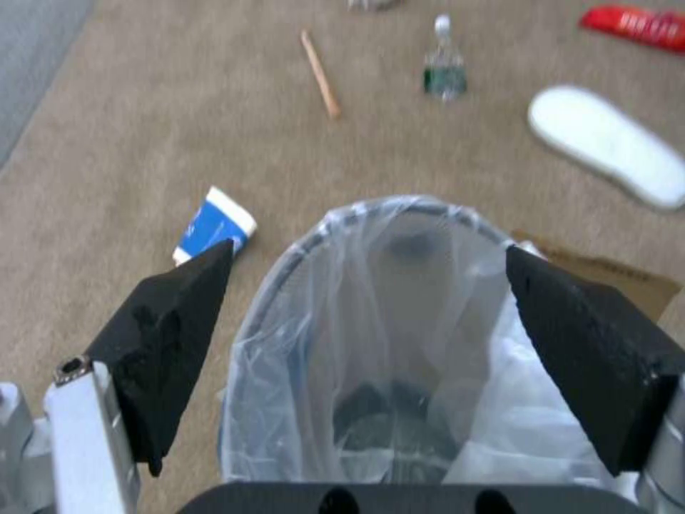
Prompt: What's the z-distance of point column 309, row 172 from the camera?
Response: ~652mm

Prompt: Let me know the depth of point column 185, row 436.
Response: ~468mm

Prompt: depth from camera for point column 526, row 103
Response: ~677mm

Prompt: Report the point-to-point distance between point column 185, row 436 and point column 278, row 54.
Response: ~654mm

Prompt: Please report the distance between the lens and point column 163, row 170.
Response: ~693mm

Prompt: What's the straight distance from point column 479, row 173 over to point column 163, row 170?
Response: ~608mm

Prompt: What's the distance to point column 278, row 54 from the camera position?
Response: ~824mm

